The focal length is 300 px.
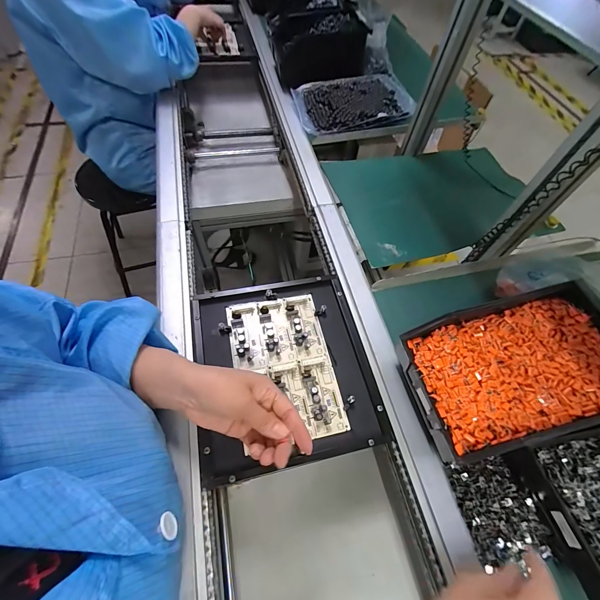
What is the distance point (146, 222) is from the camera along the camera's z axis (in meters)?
1.342

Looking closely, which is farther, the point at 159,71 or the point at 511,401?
the point at 159,71

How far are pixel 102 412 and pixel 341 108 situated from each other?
0.758 m

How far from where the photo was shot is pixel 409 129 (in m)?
0.712

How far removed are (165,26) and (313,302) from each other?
61.8 centimetres

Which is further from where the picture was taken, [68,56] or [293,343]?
[68,56]

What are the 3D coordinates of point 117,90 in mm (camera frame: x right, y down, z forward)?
(-416, -477, 693)

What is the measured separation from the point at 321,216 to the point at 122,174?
0.672 meters

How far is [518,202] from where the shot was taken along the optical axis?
47.5cm

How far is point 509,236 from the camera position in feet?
1.660

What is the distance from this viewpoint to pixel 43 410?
0.719 feet

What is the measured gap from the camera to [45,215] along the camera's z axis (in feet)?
4.569

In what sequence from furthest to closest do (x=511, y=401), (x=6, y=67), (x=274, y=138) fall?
1. (x=6, y=67)
2. (x=274, y=138)
3. (x=511, y=401)

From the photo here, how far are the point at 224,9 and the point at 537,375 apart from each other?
4.408ft

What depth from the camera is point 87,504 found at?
189 millimetres

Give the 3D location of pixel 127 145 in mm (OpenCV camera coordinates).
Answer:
(-469, -420, 828)

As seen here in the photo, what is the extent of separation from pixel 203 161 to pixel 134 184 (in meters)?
0.305

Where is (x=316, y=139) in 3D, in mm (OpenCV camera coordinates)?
(39, -366, 695)

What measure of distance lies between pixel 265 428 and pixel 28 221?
1723mm

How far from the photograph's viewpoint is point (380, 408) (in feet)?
1.313

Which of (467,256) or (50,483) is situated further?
(467,256)

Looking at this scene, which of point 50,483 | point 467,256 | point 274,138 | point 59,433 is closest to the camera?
point 50,483

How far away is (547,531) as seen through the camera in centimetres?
33.6
